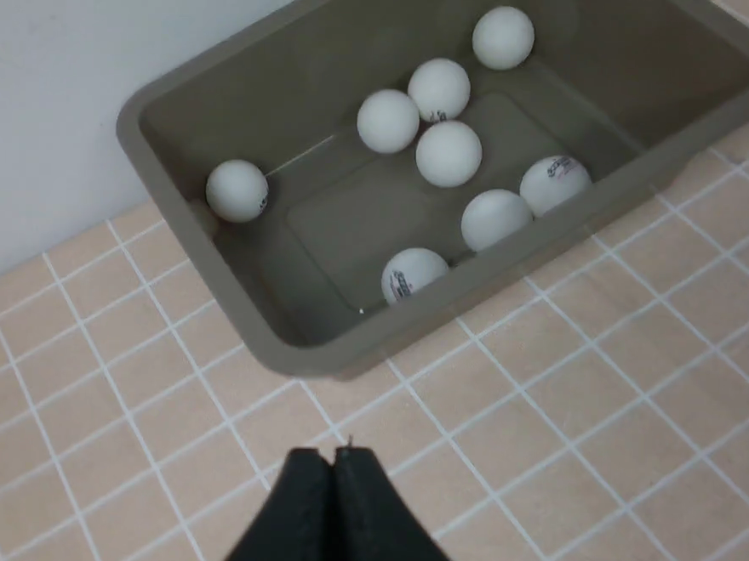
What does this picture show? It shows a gripper near an open container holding some small balls, seen from above.
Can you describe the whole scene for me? An open container with dark inner walls sits on a tiled surface with pale lines between the tiles, and several small round balls lie inside it. A plain, pale surface fills the upper left corner. The dark tips of a gripper point in from the bottom edge.
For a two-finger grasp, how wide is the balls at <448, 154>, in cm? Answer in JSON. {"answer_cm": 4.0}
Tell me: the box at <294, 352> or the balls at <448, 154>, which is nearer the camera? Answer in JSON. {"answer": "box"}
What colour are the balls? White.
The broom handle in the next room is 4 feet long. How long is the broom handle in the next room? The broom handle is 4 feet long.
